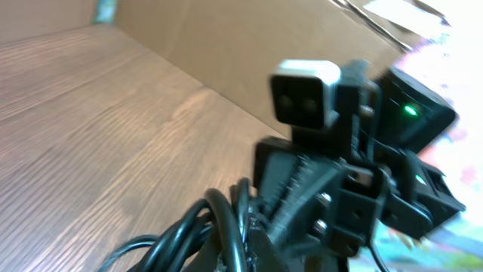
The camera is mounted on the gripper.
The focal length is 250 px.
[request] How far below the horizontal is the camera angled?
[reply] Approx. 34 degrees.
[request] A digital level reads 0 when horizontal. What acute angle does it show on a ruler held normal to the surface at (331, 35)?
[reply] Approx. 1 degree.
